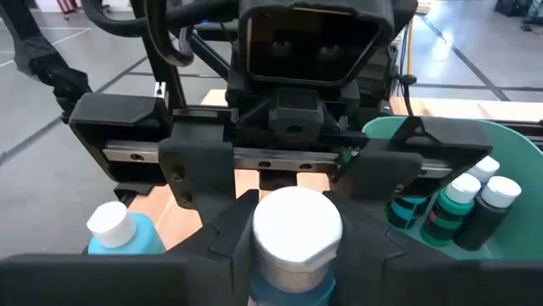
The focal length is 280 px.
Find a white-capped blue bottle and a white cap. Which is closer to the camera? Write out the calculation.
White-capped blue bottle: at (297, 218), depth ≈ 8.4 cm
White cap: at (110, 223), depth ≈ 19.5 cm
Compare the depths: 8.4 < 19.5
Closer: white-capped blue bottle
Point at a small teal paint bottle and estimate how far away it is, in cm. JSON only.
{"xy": [125, 235], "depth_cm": 20.4}
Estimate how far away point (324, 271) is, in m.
0.087
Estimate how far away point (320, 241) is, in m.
0.079
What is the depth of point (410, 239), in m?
0.067
